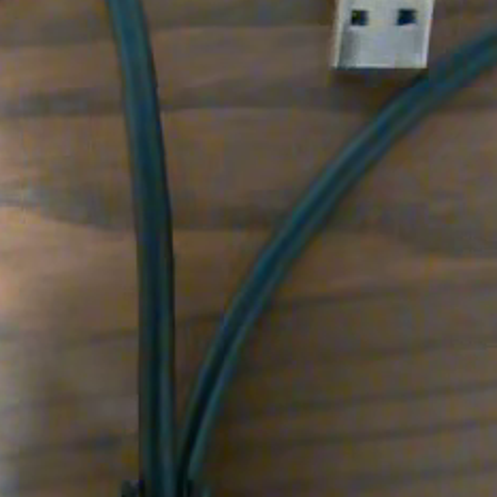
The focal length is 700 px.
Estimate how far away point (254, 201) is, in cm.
10.3
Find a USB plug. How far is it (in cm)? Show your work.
Location: (399, 26)
Edge pixels: (335, 10), (431, 10)
Size in the image = 431 - 335 = 96 px
Physical size ≈ 1.3 cm
Distance = focal length × physical size / size in the image = 700 × 1.3 / 96 = 9.5 cm
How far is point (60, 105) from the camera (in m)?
0.108
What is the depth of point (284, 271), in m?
0.100
